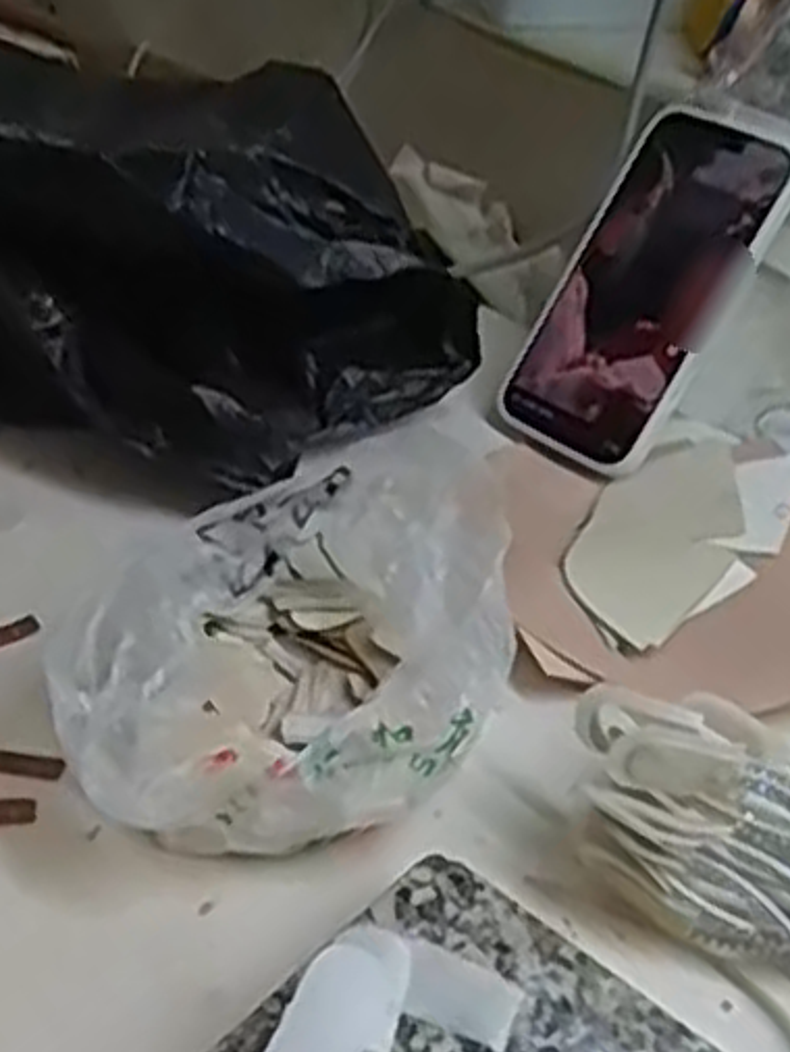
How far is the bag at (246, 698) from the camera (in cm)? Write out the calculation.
Opposite edges: (49, 711), (508, 544)
Physical size ≈ 17.9 cm
Size in pixels = √((508 - 49)² + (711 - 544)²) = 488 px
Focal length ≈ 1370 px
Depth = focal length · physical size / size in pixels = 1370 · 17.9 / 488 = 50.3 cm
